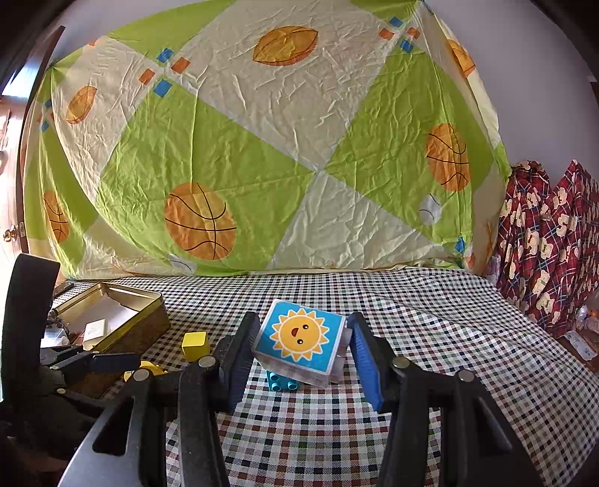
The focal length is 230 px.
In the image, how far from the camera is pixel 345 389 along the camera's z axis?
19.7 cm

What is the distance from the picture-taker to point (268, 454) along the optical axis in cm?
12.9

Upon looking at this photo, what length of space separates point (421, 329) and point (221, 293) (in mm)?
345

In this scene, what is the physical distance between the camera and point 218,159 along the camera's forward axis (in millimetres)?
385

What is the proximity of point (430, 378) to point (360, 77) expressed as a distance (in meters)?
0.511

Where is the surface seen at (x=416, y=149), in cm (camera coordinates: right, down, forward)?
(24.2, -22.9, 40.3)

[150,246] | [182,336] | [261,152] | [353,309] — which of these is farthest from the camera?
[150,246]

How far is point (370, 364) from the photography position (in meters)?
0.077

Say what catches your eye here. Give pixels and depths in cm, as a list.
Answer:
- blue brick [283,382]: 19.6 cm

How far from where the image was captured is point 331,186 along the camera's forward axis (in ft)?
1.372

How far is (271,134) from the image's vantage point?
38.2cm

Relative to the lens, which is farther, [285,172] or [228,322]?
[285,172]

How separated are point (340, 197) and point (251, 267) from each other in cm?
22.6

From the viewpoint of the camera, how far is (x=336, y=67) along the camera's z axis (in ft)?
1.138

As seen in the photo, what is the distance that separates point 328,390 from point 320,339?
0.136 metres

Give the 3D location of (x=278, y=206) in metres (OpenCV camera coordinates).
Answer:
(-0.044, -0.097, 0.422)

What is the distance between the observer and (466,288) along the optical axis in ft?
1.193

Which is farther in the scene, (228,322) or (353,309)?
(353,309)
